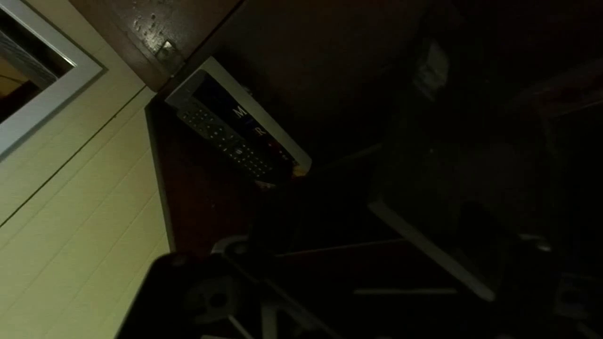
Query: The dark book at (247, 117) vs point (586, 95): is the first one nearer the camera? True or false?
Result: False.
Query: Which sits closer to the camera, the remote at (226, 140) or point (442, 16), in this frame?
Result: That would be point (442, 16).
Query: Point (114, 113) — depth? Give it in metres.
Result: Estimated at 0.896 metres.
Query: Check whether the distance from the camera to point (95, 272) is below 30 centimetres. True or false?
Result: False.
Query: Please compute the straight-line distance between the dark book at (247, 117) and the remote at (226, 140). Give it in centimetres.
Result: That's roughly 4.0 centimetres.
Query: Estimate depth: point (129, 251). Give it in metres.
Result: Somewhere near 0.849 metres.
